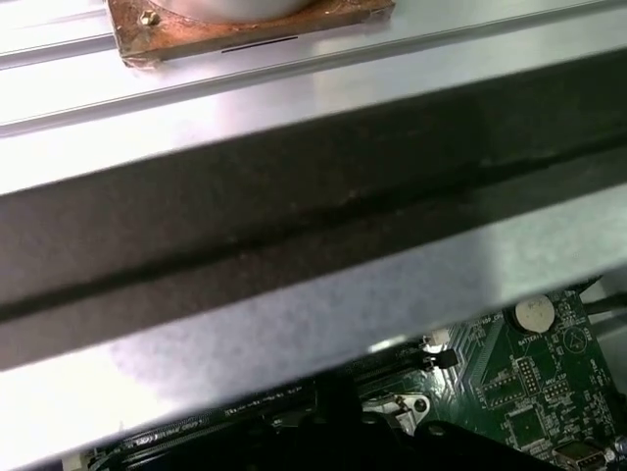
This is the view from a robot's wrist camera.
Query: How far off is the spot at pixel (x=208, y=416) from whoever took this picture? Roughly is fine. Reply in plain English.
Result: 0.16 meters from the camera.
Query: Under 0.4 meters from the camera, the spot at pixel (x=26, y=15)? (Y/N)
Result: Y.
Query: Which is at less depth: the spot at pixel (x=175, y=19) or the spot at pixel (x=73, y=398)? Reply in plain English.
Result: That would be the spot at pixel (x=73, y=398).
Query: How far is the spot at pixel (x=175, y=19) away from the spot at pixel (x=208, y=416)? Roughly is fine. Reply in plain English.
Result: Around 0.20 meters, point to point.
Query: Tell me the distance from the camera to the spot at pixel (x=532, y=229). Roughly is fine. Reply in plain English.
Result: Roughly 0.03 meters.
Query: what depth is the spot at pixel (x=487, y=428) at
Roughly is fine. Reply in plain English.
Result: That's 0.17 meters.
